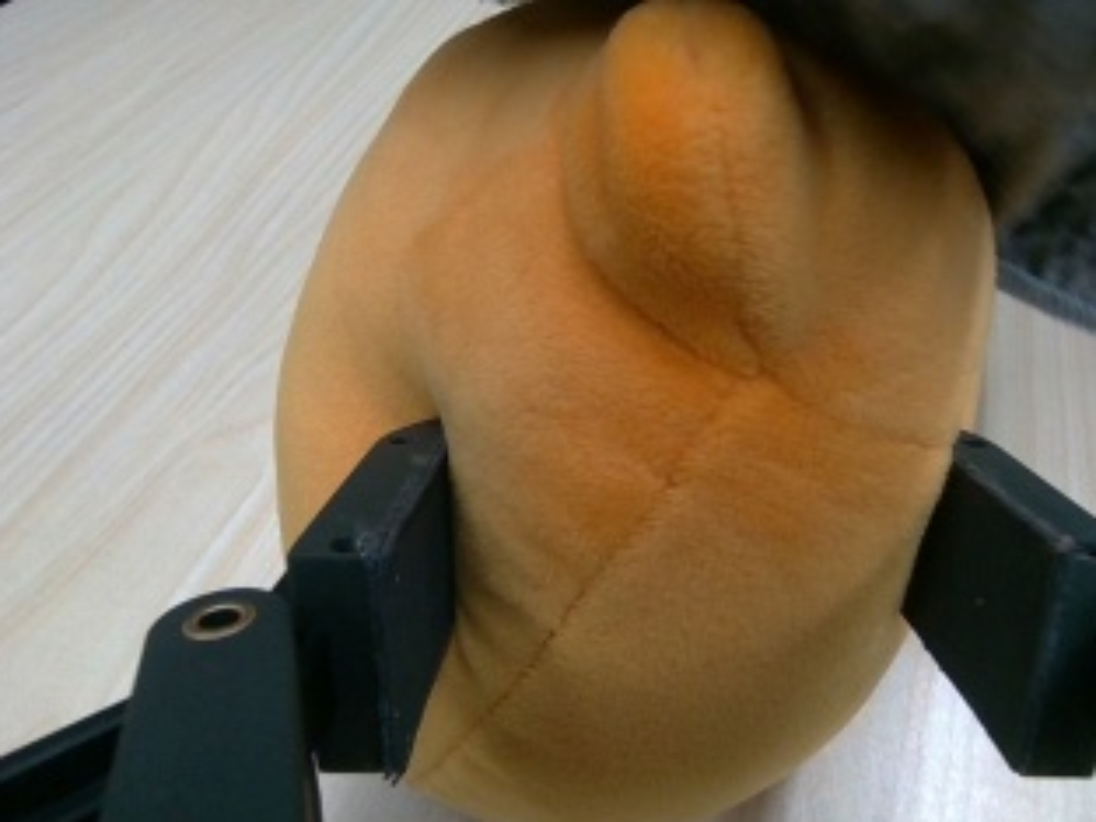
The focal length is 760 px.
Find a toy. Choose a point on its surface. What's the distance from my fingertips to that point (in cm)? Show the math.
Where the fingertips would meet: at (678, 463), depth ≈ 11.2 cm
Toy: at (656, 435), depth ≈ 7.4 cm
Ahead = object depth − fingertip depth = 7.4 − 11.2 = -3.8 cm
Right of the fingertips ≈ -0.6 cm
Down from the fingertips ≈ -0.5 cm
Distance = √(ahead² + right² + down²) = √((-3.8)² + (-0.6)² + (-0.5)²) = 3.9 cm
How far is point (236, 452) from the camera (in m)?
0.214
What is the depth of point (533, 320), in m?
0.077
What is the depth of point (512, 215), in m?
0.080
